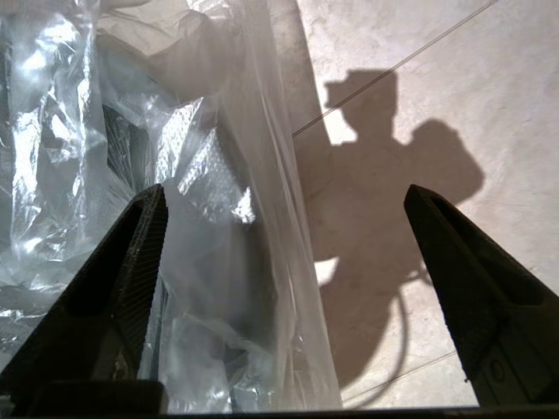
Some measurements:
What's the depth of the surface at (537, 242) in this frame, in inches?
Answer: roughly 15.0 inches
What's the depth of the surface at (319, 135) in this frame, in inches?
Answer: roughly 15.4 inches
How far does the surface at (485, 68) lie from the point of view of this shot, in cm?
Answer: roughly 35.4 centimetres
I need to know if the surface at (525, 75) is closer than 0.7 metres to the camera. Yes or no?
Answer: yes
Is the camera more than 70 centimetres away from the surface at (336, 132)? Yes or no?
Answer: no
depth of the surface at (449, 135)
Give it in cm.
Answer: roughly 37.3 centimetres
